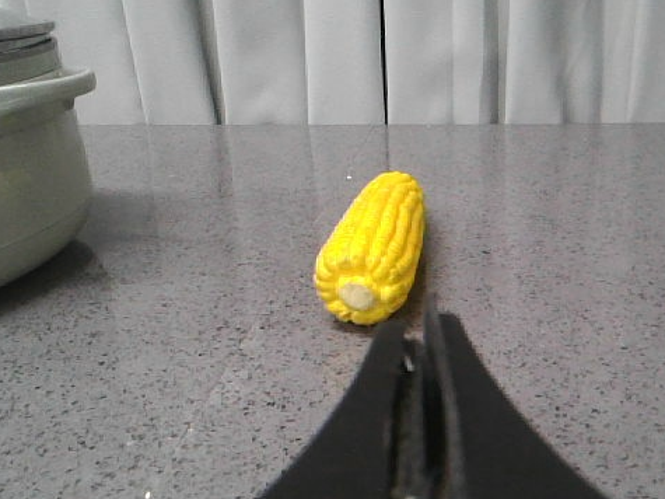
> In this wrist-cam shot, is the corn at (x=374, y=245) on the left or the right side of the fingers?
Left
